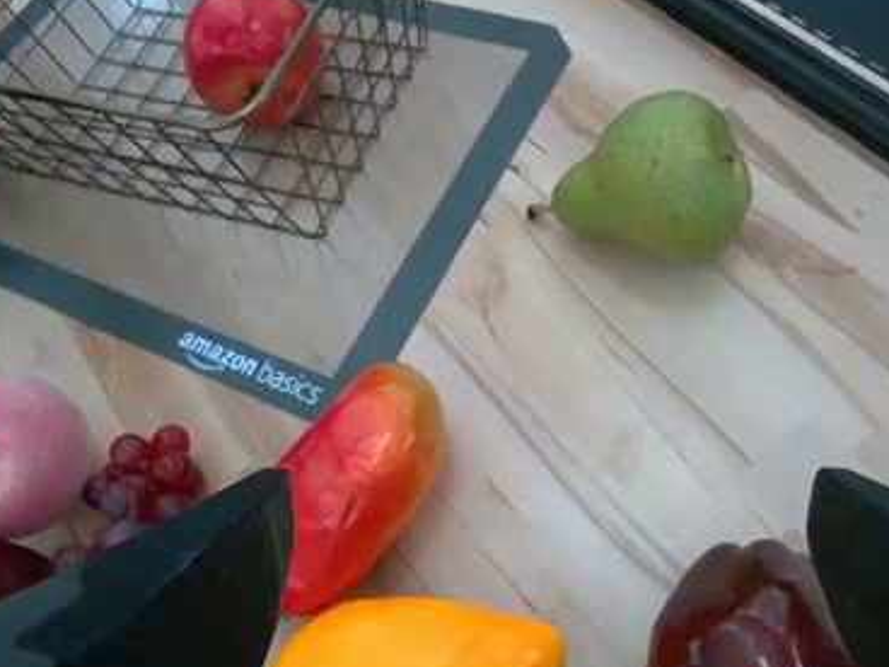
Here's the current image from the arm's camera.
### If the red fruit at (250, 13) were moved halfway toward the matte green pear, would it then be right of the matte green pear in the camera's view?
no

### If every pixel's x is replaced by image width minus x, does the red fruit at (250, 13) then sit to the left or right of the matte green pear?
right

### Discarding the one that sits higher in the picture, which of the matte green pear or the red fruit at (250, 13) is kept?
the matte green pear

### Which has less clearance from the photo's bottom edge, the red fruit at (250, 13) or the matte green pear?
the matte green pear

